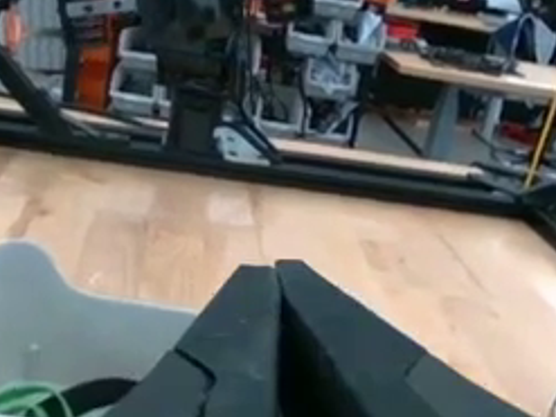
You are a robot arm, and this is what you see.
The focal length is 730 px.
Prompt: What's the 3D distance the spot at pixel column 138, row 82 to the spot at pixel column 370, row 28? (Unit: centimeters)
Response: About 73.3 cm

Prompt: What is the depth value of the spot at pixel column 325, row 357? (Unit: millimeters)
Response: About 75 mm

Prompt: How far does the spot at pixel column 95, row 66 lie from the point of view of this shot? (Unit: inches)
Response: About 98.3 in

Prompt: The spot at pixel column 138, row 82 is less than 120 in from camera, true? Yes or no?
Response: Yes

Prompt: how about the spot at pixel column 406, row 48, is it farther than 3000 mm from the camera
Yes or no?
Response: No

